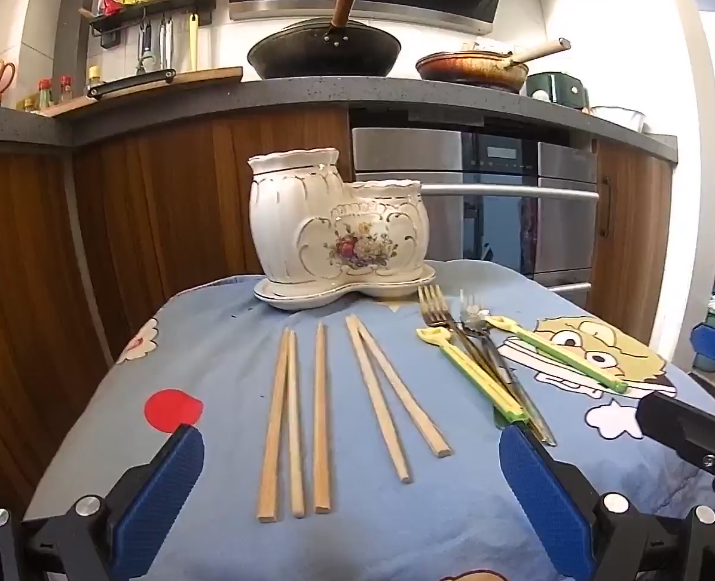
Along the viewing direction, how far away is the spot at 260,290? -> 35.7 cm
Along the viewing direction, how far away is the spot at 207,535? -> 11.5 cm
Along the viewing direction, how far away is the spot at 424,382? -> 22.2 cm
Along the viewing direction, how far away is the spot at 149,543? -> 6.2 cm
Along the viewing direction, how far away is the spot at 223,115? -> 49.6 cm
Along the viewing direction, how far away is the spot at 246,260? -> 57.7 cm
